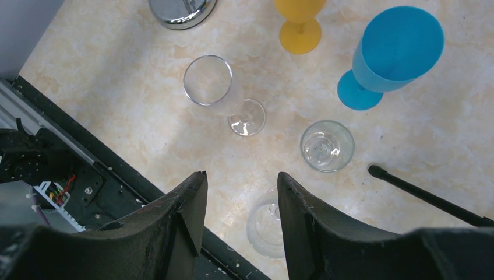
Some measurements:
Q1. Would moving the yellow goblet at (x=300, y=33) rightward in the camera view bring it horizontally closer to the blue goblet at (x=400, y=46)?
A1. yes

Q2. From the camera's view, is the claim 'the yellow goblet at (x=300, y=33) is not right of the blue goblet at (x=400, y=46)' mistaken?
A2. no

